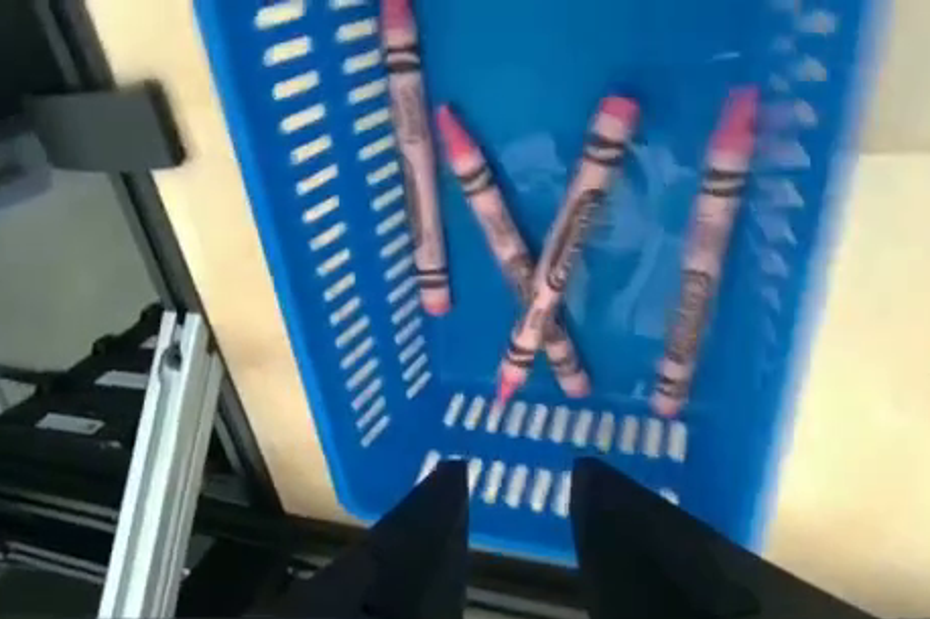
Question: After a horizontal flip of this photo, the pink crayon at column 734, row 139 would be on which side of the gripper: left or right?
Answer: left

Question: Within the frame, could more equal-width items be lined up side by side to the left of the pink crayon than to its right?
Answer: yes

